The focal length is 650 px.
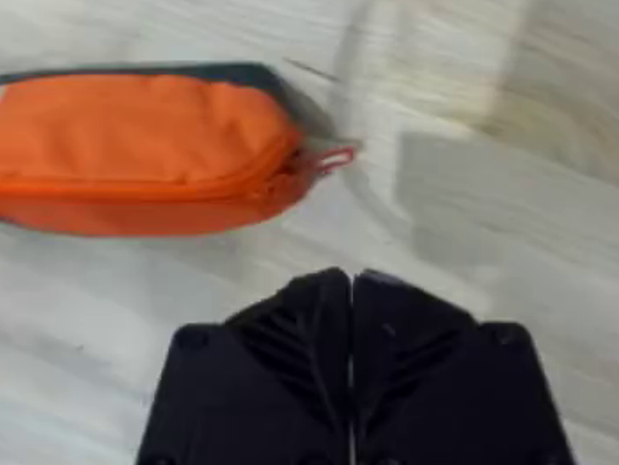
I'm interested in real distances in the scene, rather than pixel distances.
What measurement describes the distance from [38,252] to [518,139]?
0.30 meters

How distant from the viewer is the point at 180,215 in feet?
1.01

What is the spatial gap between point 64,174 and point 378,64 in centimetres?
16.0

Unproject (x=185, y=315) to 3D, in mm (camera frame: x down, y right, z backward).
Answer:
(52, -77, -410)

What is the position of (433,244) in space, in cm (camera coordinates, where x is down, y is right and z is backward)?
(0.6, 6.9, -35.6)

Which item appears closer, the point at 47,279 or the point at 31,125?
the point at 31,125

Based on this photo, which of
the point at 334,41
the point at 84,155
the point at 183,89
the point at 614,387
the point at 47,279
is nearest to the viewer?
the point at 84,155

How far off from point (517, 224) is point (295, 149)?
0.13m

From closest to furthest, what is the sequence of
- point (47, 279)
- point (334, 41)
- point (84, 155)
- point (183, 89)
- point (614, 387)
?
1. point (84, 155)
2. point (183, 89)
3. point (334, 41)
4. point (614, 387)
5. point (47, 279)

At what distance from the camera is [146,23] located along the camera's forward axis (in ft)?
1.16

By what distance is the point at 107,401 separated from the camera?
44.7 centimetres

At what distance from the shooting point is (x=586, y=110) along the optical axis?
315 mm

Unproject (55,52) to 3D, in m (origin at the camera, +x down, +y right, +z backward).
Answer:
(-0.100, -0.140, -0.370)

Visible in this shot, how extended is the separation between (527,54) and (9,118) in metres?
0.25

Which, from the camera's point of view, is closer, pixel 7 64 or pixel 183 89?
pixel 183 89

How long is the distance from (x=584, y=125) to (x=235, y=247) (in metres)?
0.20

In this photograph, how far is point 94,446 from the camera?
1.521 feet

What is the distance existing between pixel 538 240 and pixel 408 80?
11.0 centimetres

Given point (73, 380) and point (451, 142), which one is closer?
point (451, 142)

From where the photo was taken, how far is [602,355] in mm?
355

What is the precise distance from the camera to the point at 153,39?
0.35 metres

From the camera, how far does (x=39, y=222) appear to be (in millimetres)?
346

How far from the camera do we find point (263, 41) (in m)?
0.34
